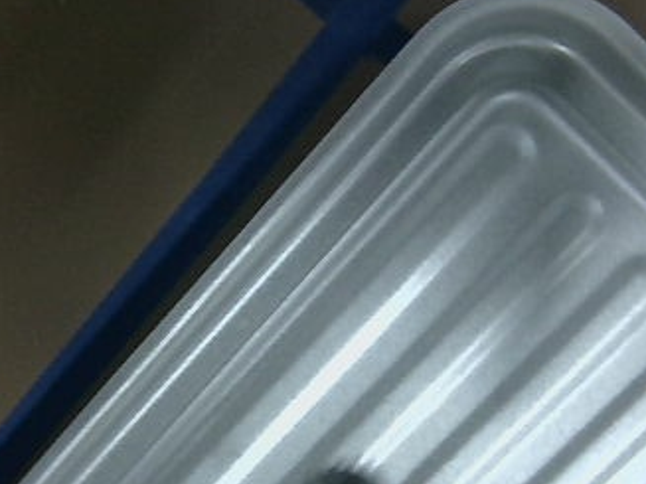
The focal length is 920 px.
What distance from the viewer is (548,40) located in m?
0.188

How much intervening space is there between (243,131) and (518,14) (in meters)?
0.061

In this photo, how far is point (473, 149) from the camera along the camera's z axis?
193 mm

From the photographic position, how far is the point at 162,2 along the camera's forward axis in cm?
19.7

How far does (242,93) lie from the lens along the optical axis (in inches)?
7.78

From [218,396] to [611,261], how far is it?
0.296 ft

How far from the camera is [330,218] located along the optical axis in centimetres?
19.7

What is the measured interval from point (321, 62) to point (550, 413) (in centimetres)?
9.0

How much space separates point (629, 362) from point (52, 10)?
14.3 centimetres

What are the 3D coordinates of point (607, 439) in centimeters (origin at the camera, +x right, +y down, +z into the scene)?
(6.3, 4.3, 19.8)

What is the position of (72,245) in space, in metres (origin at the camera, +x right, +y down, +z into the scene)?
(-0.055, 0.001, 0.204)

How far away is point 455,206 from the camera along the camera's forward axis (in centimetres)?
19.4

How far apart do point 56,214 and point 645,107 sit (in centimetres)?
12.6

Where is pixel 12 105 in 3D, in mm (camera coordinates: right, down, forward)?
(-66, -29, 202)

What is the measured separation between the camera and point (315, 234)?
197mm

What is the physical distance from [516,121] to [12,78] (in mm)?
106

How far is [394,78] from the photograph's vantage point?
189mm

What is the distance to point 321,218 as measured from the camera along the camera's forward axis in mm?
197
